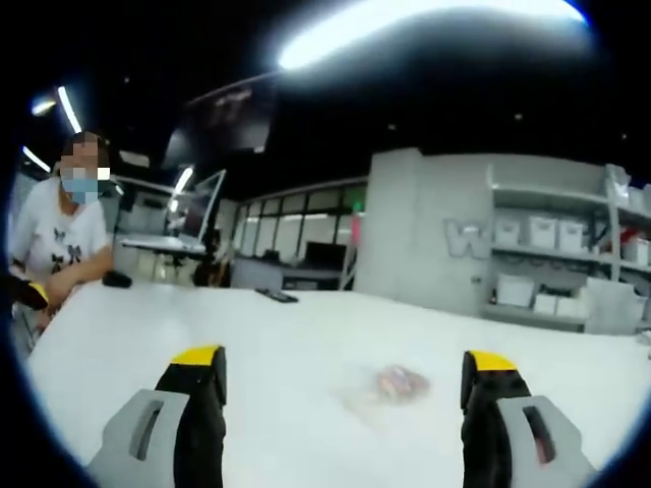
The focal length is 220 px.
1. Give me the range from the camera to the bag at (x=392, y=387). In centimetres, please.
25.0 cm
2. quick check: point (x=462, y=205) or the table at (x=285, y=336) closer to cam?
the table at (x=285, y=336)
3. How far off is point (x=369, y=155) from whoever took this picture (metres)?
3.306 m
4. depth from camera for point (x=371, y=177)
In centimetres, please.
302.3 cm
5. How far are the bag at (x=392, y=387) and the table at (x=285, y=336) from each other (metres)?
0.234 m
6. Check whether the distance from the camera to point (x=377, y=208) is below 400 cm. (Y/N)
Y
